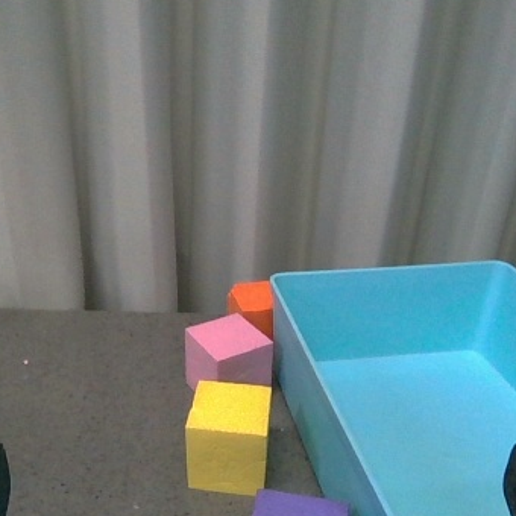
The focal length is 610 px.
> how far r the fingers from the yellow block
13.1 inches
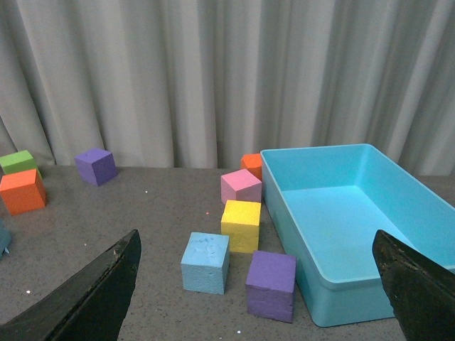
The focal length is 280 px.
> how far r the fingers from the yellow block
13.8 inches
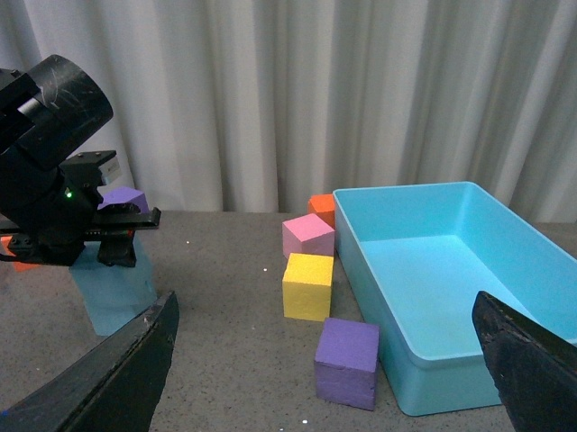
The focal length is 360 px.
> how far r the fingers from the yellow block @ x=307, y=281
13.0 inches
